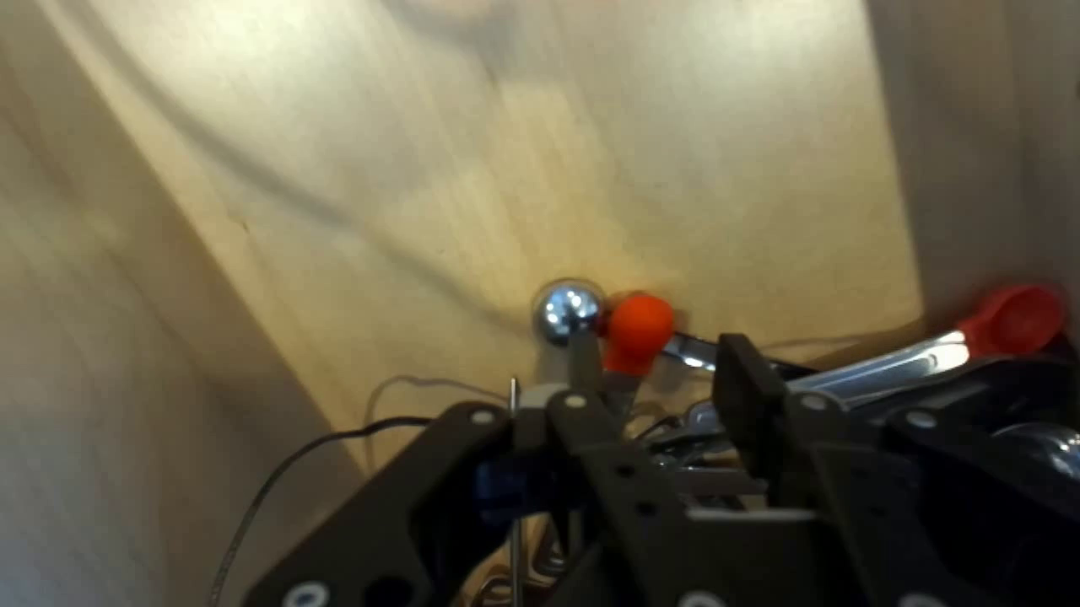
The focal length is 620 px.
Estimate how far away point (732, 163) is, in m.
0.170
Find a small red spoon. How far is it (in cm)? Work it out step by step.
Pixel: (639, 330)
Endpoints: (624, 373), (650, 295)
Size in the image = sqrt((650 - 624)^2 + (373 - 295)^2) = 82 px
Actual size: about 2.5 cm
Distance from the camera = focal length * actual size / size in the image = 620 * 2.5 / 82 = 18.9 cm
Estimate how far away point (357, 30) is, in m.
0.151
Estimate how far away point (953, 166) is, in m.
0.174
